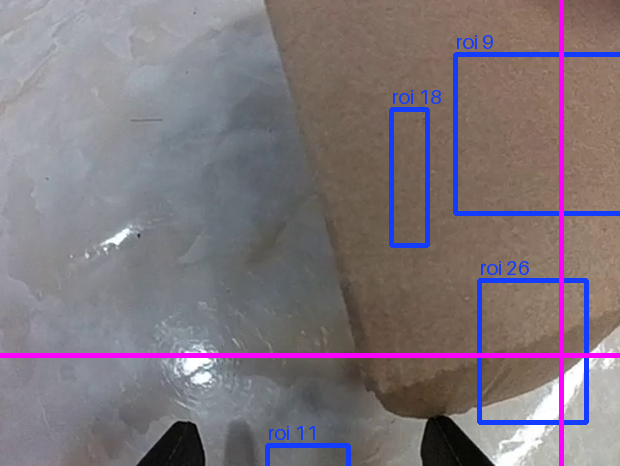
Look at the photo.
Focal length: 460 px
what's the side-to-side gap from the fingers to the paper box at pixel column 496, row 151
3.7 cm to the right.

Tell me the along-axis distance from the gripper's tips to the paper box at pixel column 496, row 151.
1.8 cm.

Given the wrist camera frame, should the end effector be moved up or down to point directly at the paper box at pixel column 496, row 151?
Up.

